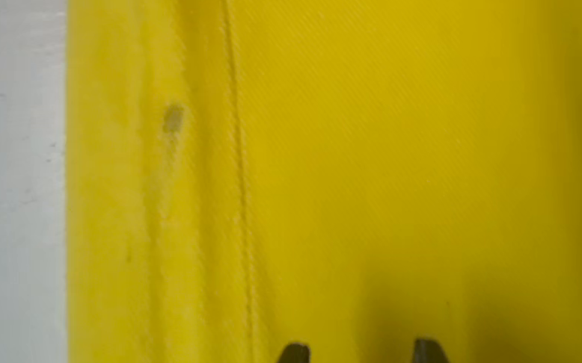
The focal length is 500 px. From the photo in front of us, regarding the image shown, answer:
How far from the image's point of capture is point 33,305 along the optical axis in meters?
0.146

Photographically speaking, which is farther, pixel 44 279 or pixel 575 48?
pixel 44 279

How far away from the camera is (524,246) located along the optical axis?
0.125m

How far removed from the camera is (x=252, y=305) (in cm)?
13.2

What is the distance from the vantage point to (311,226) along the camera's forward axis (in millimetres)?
131

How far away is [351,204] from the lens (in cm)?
13.0

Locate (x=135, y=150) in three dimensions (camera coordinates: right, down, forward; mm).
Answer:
(-38, -8, 132)

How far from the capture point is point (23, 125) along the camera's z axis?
14.6 cm

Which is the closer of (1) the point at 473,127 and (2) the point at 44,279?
(1) the point at 473,127

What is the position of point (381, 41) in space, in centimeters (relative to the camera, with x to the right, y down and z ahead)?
(2.4, -3.5, 12.7)

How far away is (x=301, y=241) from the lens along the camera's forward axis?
0.131 m

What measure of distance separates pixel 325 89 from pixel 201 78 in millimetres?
32

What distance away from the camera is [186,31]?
13.0 cm

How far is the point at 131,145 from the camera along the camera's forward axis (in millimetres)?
132

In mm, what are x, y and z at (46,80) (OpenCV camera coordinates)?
(-66, -27, 145)

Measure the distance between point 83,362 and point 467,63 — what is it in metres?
0.119

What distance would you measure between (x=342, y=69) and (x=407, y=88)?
0.058ft

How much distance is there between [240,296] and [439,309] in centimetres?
4.9

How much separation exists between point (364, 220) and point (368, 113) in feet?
0.084
